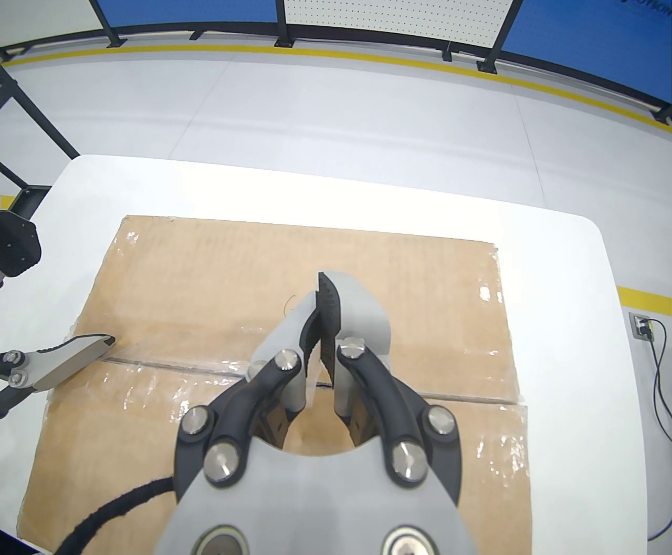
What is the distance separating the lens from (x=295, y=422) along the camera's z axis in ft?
0.512

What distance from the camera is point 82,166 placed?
1.514 ft

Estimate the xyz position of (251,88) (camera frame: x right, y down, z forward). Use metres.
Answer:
(-0.504, -1.265, 1.575)

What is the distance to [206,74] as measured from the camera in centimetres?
164.5

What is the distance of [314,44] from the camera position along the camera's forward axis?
70.63 inches

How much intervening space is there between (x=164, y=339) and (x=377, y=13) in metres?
2.399

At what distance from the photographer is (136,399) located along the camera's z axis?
0.159 m

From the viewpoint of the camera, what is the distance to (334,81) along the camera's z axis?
160.9 cm

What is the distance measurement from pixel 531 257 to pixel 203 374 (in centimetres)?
45.5

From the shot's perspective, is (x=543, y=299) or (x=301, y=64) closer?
(x=543, y=299)

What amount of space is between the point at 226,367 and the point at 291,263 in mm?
84

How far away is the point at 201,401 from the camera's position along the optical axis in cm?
16.0

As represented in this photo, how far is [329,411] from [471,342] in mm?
105

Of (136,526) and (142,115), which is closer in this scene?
(136,526)

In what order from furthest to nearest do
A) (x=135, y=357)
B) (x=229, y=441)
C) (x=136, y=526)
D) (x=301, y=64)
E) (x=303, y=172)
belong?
(x=301, y=64), (x=303, y=172), (x=135, y=357), (x=136, y=526), (x=229, y=441)

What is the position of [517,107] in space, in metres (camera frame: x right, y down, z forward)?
(1.242, -1.155, 1.536)

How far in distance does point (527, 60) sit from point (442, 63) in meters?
0.608

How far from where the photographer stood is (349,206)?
413 mm

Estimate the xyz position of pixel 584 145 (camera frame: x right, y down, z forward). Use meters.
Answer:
(1.578, -0.854, 1.414)

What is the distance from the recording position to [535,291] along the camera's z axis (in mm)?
356

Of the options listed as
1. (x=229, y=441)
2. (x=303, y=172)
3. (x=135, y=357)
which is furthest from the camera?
(x=303, y=172)

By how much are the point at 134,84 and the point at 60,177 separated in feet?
6.059

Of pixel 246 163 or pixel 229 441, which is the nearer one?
pixel 229 441
